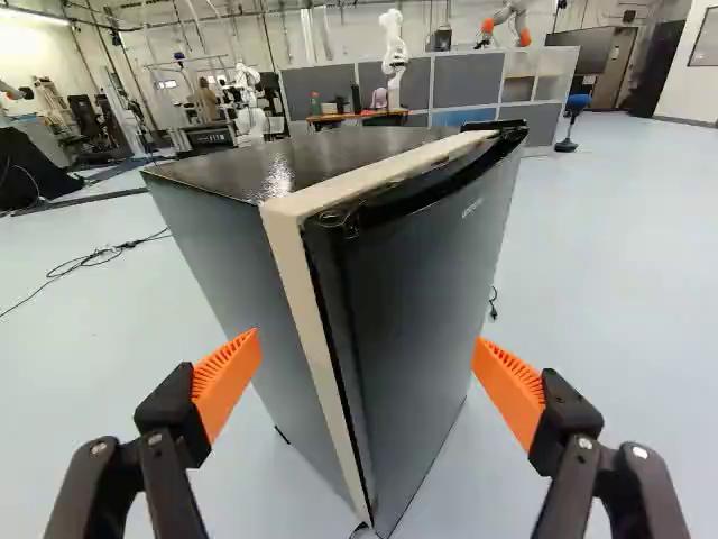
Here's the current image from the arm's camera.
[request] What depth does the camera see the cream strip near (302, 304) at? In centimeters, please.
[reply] Approximately 25.6 cm.
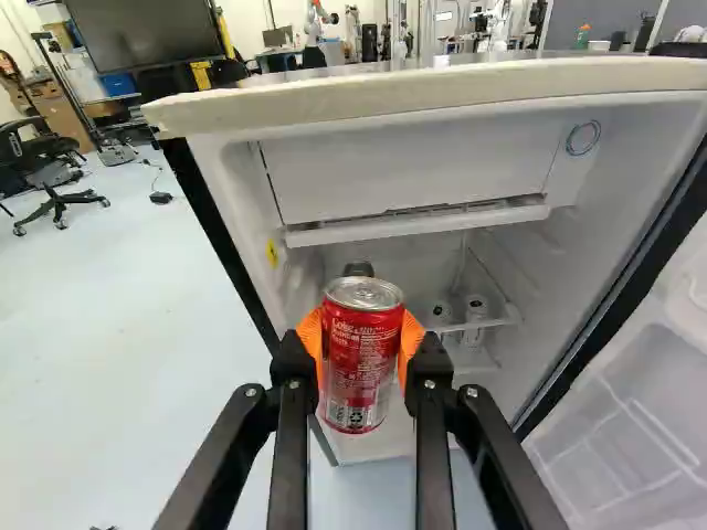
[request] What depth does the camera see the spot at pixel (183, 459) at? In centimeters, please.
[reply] Approximately 71.0 cm.
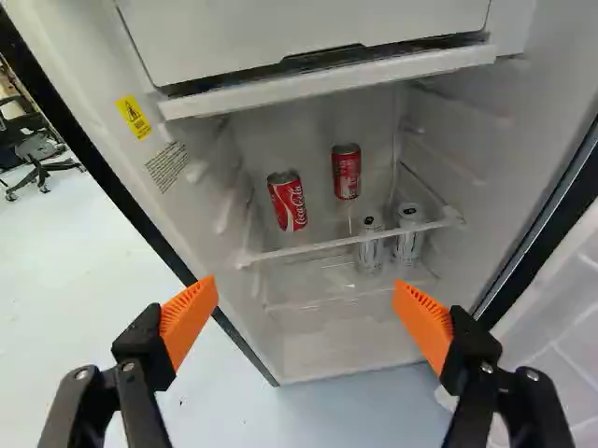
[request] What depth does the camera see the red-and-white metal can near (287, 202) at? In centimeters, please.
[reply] Approximately 38.4 cm.
